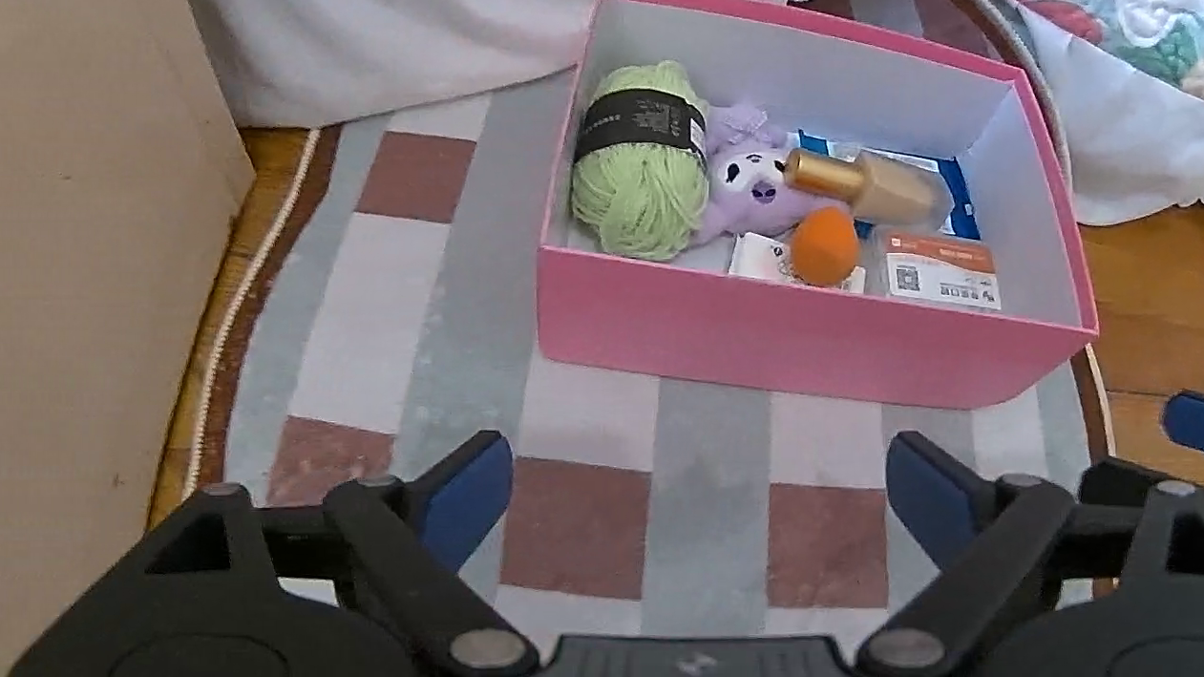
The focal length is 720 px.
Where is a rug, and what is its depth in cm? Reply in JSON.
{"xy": [666, 507], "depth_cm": 35.1}
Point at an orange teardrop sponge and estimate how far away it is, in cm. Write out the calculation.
Position in the image: (826, 249)
Edges: (788, 251), (858, 243)
Size in the image = sqrt((858 - 788)^2 + (251 - 243)^2) = 70 px
Physical size: about 4.1 cm
Distance from the camera = focal length * physical size / size in the image = 720 * 4.1 / 70 = 42.2 cm
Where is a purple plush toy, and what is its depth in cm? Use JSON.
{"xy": [751, 197], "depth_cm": 42.1}
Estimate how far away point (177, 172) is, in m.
0.31
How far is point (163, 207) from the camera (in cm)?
29.9
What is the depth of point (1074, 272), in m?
0.35
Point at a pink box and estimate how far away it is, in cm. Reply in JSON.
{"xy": [831, 76], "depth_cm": 44.7}
